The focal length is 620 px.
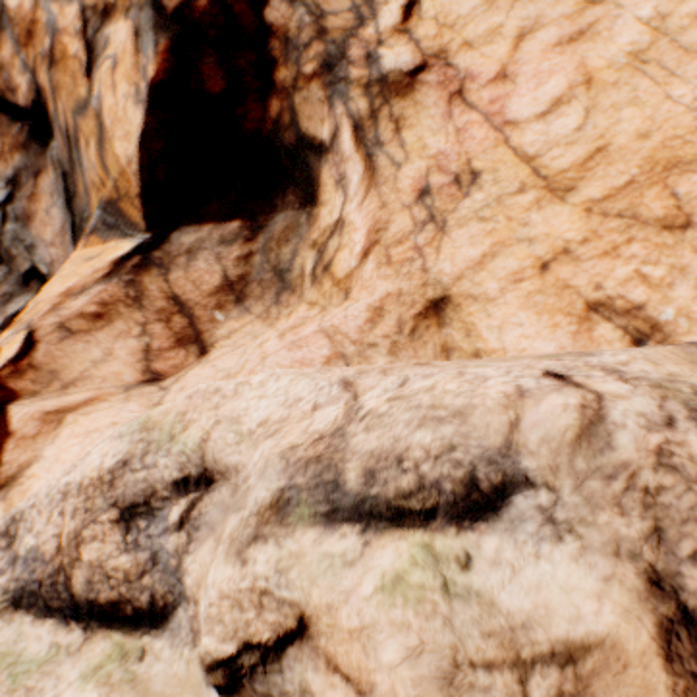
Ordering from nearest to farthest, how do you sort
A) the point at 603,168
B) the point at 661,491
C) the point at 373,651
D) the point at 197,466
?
1. the point at 661,491
2. the point at 373,651
3. the point at 197,466
4. the point at 603,168

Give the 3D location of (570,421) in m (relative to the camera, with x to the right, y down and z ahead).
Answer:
(0.94, 0.32, 2.51)

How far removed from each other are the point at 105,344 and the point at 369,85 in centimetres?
577

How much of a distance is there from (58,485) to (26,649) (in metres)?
1.23

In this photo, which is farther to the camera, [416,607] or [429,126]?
[429,126]

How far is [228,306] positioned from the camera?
10412 millimetres

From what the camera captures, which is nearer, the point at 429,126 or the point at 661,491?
the point at 661,491

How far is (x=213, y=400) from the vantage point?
15.3ft

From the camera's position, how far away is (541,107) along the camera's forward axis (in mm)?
9309

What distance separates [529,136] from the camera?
915 cm

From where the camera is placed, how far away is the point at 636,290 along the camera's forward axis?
7231 millimetres

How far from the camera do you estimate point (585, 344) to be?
7.06 m

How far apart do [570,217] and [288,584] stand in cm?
663

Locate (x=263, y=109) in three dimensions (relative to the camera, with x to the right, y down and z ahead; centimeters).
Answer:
(-140, -402, 1140)

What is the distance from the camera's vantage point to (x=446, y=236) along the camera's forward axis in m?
8.79

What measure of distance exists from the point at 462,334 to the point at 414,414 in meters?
4.93

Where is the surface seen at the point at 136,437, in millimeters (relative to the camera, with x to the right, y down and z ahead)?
(-1597, 705, 4808)

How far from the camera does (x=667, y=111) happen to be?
8459 millimetres

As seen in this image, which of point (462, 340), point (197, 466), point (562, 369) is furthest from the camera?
point (462, 340)

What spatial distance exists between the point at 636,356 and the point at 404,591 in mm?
1793

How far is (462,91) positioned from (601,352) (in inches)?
295

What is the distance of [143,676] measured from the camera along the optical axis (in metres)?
4.07

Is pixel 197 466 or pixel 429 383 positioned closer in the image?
pixel 429 383
